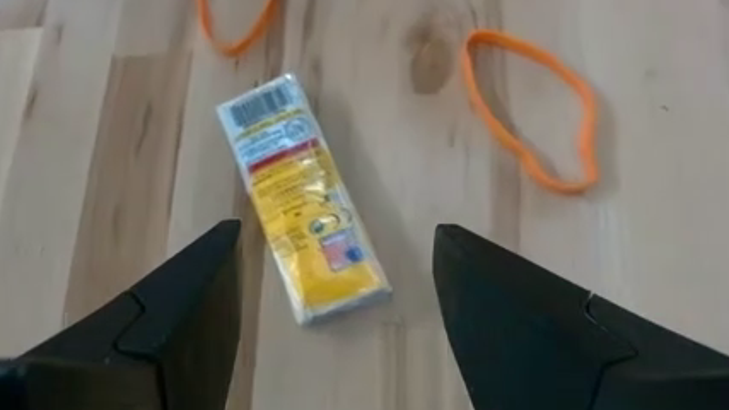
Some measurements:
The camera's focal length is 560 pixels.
forward distance from fingertips along the gripper's axis to the barcode label	12.8 cm.
required lateral move for the barcode label	Left.
tool tip to the yellow packet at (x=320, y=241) along axis	8.9 cm.
